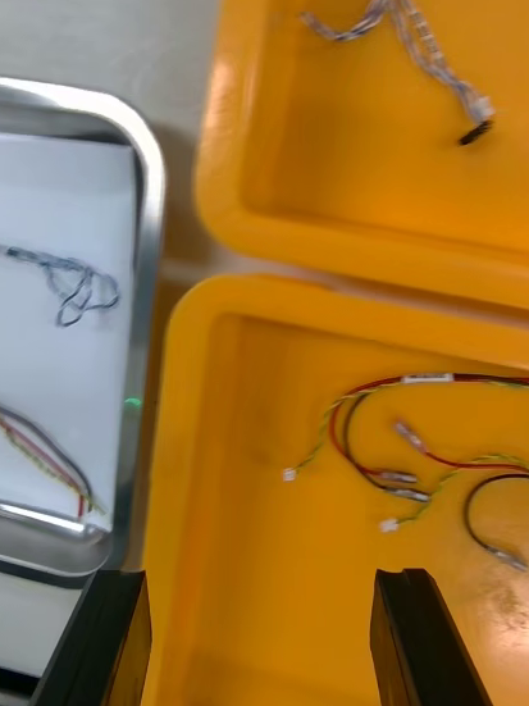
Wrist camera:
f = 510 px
The spot at column 450, row 354 is how far from the camera (cm)? Leave out the unit. 18.7
Between the spot at column 68, row 151 and the spot at column 45, row 616, how much farther out is the latter (cm)? Leave out the unit. 8.4
Which has the lower depth value, the spot at column 210, row 545 or the spot at column 165, row 124? spot at column 165, row 124
Could you work out the distance between the spot at column 220, row 415 and the spot at column 68, row 151 (cm)? Leave out the unit. 15.3
If I drew a straight line from the spot at column 45, row 616 to the spot at column 210, row 545, how long would it be (cm)? Leave out the unit. 13.4
Which is closest to the camera between the spot at column 220, row 415 and the spot at column 274, row 33? spot at column 274, row 33
For the log: distance between the spot at column 450, row 354 and the spot at column 165, row 124 (cm)? Leave out the unit. 17.0
